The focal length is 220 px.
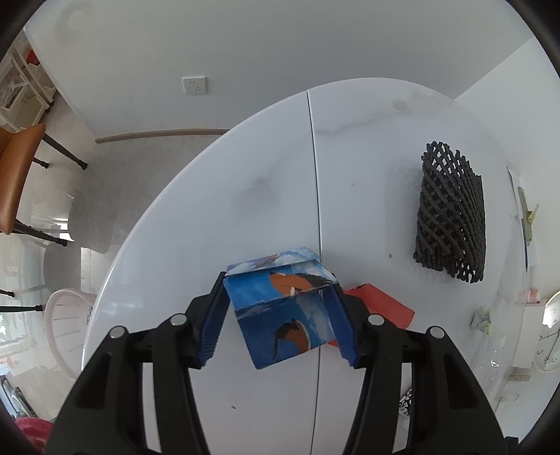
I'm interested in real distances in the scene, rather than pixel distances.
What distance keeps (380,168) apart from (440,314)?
164mm

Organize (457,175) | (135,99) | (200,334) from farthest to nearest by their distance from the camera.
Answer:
(135,99) → (457,175) → (200,334)

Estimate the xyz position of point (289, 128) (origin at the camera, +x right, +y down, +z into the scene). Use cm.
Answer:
(1.1, -8.1, 16.2)

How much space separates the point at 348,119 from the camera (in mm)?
177

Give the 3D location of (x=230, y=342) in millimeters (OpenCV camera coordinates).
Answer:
(-30, 75, 125)

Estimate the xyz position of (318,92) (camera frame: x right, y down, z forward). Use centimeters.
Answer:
(4.2, -13.2, 17.8)

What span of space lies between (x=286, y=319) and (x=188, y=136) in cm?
105.3

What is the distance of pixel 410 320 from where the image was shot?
0.144 meters

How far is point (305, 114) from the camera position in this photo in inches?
6.61

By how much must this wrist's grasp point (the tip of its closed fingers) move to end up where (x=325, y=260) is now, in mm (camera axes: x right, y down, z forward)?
(35, -12, 17)

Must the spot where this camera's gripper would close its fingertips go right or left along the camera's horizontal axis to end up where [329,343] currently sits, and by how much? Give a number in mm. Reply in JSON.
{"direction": "right", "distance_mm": 38}

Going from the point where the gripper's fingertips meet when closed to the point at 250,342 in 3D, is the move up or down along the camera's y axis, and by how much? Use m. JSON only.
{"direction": "down", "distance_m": 0.024}

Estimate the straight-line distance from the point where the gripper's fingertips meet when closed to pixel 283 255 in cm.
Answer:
2.3

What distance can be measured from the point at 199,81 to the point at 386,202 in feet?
2.530

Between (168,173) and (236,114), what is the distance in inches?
15.99

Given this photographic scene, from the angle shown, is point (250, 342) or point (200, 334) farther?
point (250, 342)

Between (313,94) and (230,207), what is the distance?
136 millimetres

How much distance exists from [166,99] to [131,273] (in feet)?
2.785

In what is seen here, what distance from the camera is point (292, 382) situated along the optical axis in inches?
5.00

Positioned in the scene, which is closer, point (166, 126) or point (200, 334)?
point (200, 334)

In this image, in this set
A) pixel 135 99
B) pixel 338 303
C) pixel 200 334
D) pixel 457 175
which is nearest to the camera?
pixel 200 334

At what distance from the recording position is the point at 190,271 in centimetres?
12.9

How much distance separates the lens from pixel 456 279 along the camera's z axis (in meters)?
0.174

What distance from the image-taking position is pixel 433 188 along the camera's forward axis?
14.1 centimetres

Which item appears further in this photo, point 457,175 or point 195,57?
point 195,57

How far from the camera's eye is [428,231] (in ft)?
0.462

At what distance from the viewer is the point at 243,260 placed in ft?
0.450
